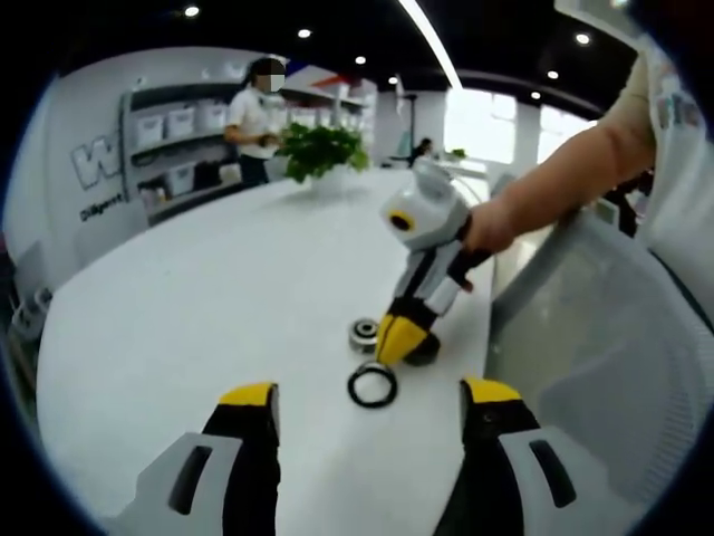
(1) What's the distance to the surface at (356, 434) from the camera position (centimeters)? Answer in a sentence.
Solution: The surface at (356, 434) has a depth from the camera of 17 centimeters.
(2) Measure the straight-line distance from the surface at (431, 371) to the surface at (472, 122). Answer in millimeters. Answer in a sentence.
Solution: In the real scene, the surface at (431, 371) and the surface at (472, 122) are separated by 5319 millimeters, point to point.
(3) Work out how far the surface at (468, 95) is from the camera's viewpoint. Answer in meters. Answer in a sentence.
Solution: The surface at (468, 95) has a depth from the camera of 3.57 meters.
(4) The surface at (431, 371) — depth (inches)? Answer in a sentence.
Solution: The estimated depth of the surface at (431, 371) from the camera is 9 inches.
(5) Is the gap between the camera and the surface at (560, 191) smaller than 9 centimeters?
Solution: No
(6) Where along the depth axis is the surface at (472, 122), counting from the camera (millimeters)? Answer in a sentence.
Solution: The z-distance from the camera to the surface at (472, 122) is 3823 millimeters.
